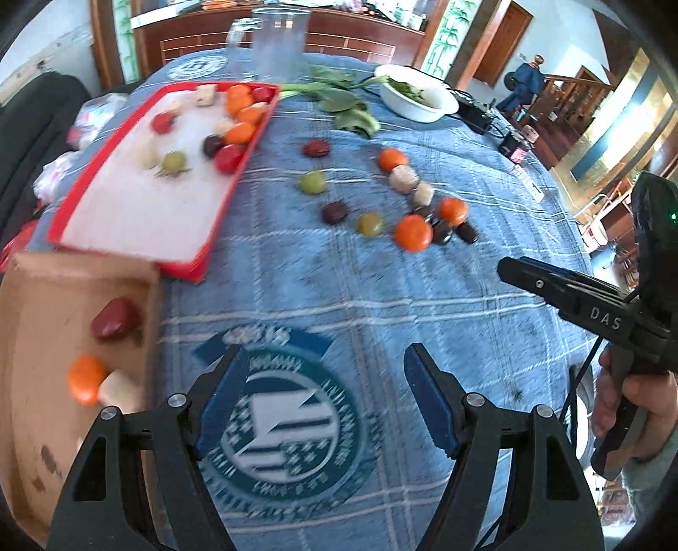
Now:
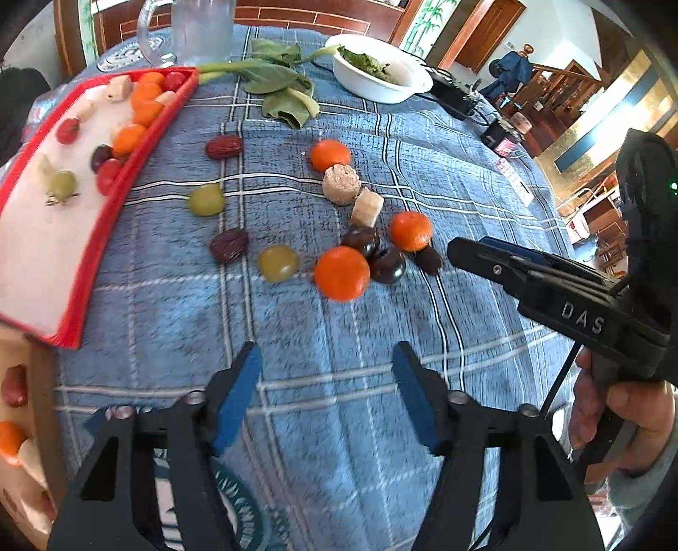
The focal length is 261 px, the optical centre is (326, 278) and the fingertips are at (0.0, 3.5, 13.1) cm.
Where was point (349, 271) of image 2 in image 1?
[419, 230]
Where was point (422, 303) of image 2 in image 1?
[465, 261]
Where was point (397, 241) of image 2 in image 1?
[444, 217]
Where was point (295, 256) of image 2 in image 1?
[380, 222]
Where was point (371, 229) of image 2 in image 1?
[428, 207]
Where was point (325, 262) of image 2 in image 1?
[404, 224]
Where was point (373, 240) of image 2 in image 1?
[430, 215]
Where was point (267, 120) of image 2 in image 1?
[345, 132]
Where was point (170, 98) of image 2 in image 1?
[265, 107]
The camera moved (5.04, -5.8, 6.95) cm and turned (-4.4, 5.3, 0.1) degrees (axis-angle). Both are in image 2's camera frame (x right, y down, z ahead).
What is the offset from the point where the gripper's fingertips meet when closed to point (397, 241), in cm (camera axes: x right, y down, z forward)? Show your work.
Same point in image 1: (444, 217)
Lens distortion: too large to triangulate
Depth ≈ 19.5 cm
Right of the camera ≈ 5.5 cm
Down from the camera ≈ -2.8 cm
Offset = (right, down, depth) - fingertips = (5.5, -2.8, 19.5) - (0.0, 3.5, 13.1) = (5.5, -6.3, 6.4) cm
Between the fingers? no
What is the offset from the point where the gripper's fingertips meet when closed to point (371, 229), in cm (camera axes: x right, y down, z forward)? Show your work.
Same point in image 1: (428, 207)
Lens distortion: too large to triangulate
Depth ≈ 18.2 cm
Right of the camera ≈ 3.3 cm
Down from the camera ≈ -3.5 cm
Offset = (right, down, depth) - fingertips = (3.3, -3.5, 18.2) - (0.0, 3.5, 13.1) = (3.3, -7.0, 5.1) cm
Between the fingers? no
